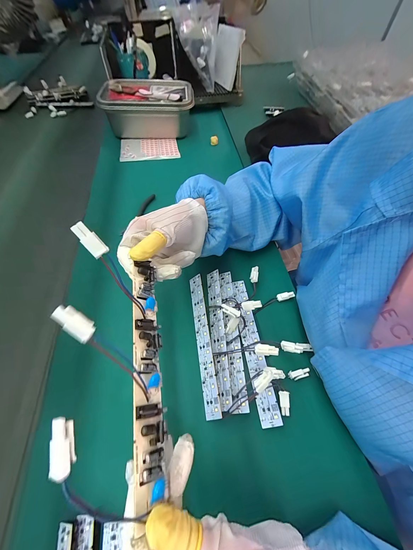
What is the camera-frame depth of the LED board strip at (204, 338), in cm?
29.0
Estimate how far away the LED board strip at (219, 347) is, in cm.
29.6
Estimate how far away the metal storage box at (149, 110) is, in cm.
59.4
